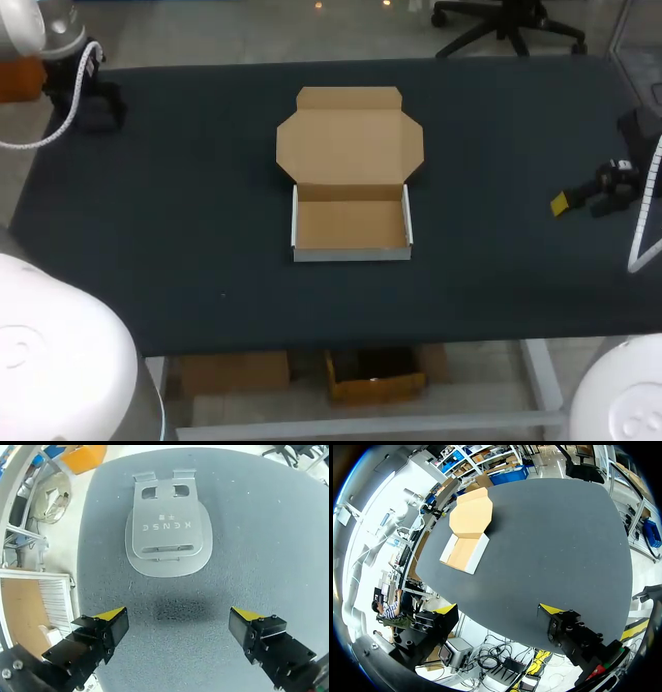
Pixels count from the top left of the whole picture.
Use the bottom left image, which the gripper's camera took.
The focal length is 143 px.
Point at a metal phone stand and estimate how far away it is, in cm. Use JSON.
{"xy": [168, 554], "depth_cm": 11.5}
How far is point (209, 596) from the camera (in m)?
0.133
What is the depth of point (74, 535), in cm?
92.6
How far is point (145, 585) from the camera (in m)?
0.134
